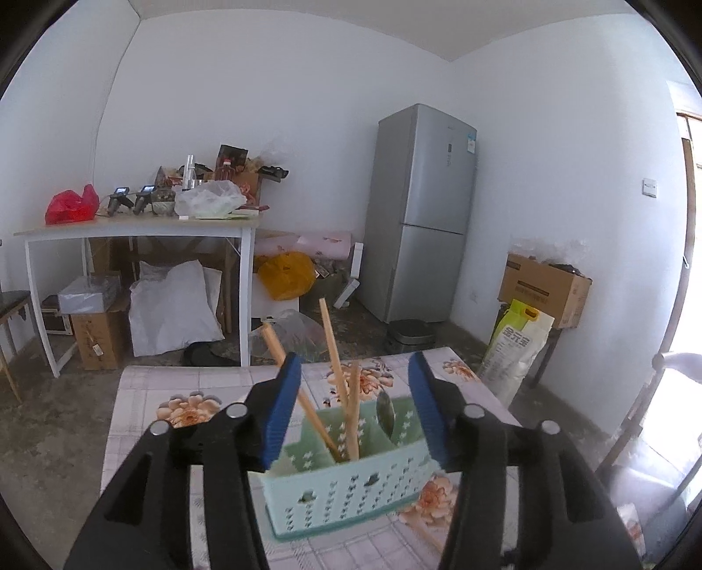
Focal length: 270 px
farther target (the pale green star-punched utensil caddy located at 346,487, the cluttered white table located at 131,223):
The cluttered white table.
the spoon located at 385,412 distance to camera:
22 centimeters.
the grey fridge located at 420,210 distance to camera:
169 centimeters.
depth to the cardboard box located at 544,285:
109 centimeters.
